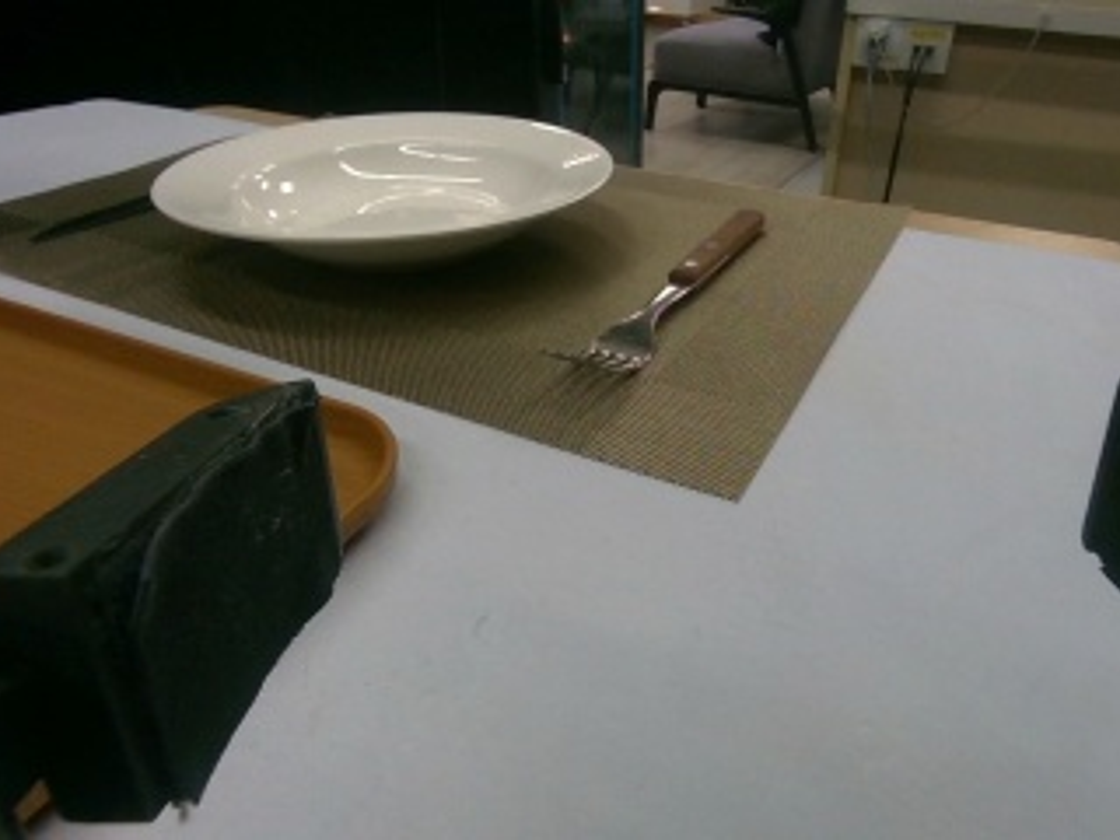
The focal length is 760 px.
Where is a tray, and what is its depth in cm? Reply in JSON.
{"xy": [47, 393], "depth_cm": 25.2}
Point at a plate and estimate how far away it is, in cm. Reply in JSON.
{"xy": [383, 190], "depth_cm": 42.5}
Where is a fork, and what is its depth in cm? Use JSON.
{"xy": [624, 348], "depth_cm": 29.5}
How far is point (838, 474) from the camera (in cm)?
23.3
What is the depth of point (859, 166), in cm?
152.3
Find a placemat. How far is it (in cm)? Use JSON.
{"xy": [432, 334], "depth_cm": 30.3}
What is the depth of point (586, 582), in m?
0.193
